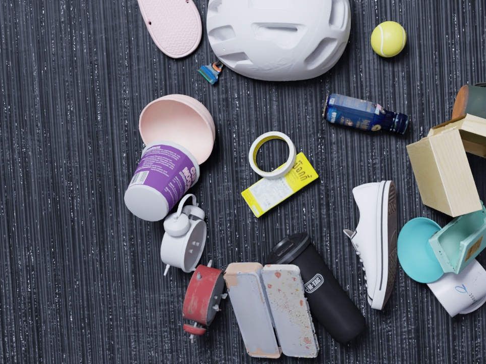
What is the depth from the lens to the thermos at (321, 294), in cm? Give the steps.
Edges: (281, 240), (361, 332)
True span across the line of sight ~ 23.6 cm
Span in the image = sqrt((361 - 281)**2 + (332 - 240)**2) = 122 px
Focal length ~ 460 px
Distance = focal length * true span / span in the image = 460 * 23.6 / 122 = 89.0 cm
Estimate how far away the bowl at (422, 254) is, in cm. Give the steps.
Edges: (421, 217), (421, 283)
True span across the line of sight ~ 12.6 cm
Span in the image = 283 - 217 = 66 px
Distance = focal length * true span / span in the image = 460 * 12.6 / 66 = 87.8 cm
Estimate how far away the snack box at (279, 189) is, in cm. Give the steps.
Edges: (248, 205), (310, 163)
True span across the line of sight ~ 15.1 cm
Span in the image = sqrt((310 - 248)**2 + (205 - 163)**2) = 75 px
Distance = focal length * true span / span in the image = 460 * 15.1 / 75 = 92.6 cm
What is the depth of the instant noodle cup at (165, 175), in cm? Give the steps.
Edges: (179, 145), (147, 220)
True span across the line of sight ~ 15.8 cm
Span in the image = sqrt((179 - 147)**2 + (220 - 145)**2) = 82 px
Distance = focal length * true span / span in the image = 460 * 15.8 / 82 = 88.6 cm
